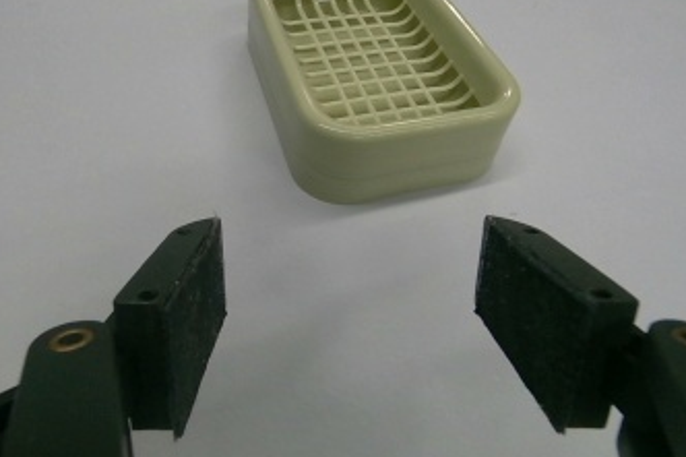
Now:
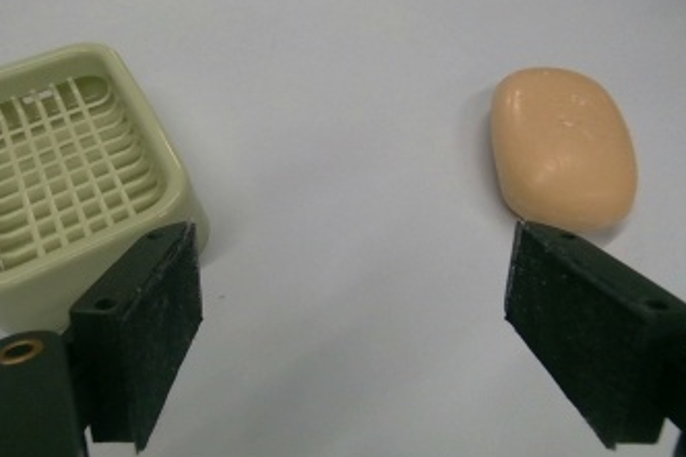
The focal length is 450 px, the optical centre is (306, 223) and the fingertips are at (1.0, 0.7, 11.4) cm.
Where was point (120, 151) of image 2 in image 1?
[419, 59]
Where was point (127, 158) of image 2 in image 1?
[427, 65]
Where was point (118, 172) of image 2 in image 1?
[420, 76]
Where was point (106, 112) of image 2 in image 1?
[398, 23]
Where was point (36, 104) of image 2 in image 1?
[330, 1]
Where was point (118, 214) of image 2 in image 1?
[427, 110]
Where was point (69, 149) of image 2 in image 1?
[368, 46]
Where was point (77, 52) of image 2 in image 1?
out of view
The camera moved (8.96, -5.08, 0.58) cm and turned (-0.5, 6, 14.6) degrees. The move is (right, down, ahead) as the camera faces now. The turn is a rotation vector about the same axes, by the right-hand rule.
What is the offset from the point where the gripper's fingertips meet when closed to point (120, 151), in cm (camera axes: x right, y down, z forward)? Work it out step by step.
Same point in image 1: (419, 59)
Lens distortion: small
With the camera's turn undone = (419, 59) rotated by (0.5, -6, -14.6) degrees = (326, 40)
Disparity in x = 326 - 120 = 206 px
Pixels from centre = 326 - 306 = 20 px
Depth = (focal length * move right - pixels from centre * move ahead) / disparity = (450 * 8.96 - 20 * 0.58) / 206 = (4032 - 11.6) / 206 = 4020.4 / 206 = 19.5 cm
Right of the camera = (x - centre x) * depth / focal length = (120 - 306) * 19.5 / 450 = -8.1 cm
Down from the camera = (y - centre y) * depth / focal length = (151 - 223) * 19.5 / 450 = -3.1 cm
Offset = (right, down, depth) - fingertips = (-8.1, -3.1, 19.5) - (1.0, 0.7, 11.4) = (-9.1, -3.8, 8.1) cm
If I closed now, would that point be between the fingertips? no
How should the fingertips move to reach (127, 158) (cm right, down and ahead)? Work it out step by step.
Same point in image 1: (427, 65)
Lens distortion: small
With the camera's turn undone = (427, 65) rotated by (0.5, -6, -14.6) degrees = (335, 44)
Disparity in x = 335 - 127 = 208 px
Pixels from centre = 335 - 306 = 29 px
Depth = (focal length * move right - pixels from centre * move ahead) / disparity = (450 * 8.96 - 29 * 0.58) / 208 = (4032 - 16.82) / 208 = 4015.18 / 208 = 19.3 cm
Right of the camera = (x - centre x) * depth / focal length = (127 - 306) * 19.3 / 450 = -7.7 cm
Down from the camera = (y - centre y) * depth / focal length = (158 - 223) * 19.3 / 450 = -2.8 cm
Offset = (right, down, depth) - fingertips = (-7.7, -2.8, 19.3) - (1.0, 0.7, 11.4) = (-8.7, -3.5, 7.9) cm
If I closed now, would that point be between the fingertips? no
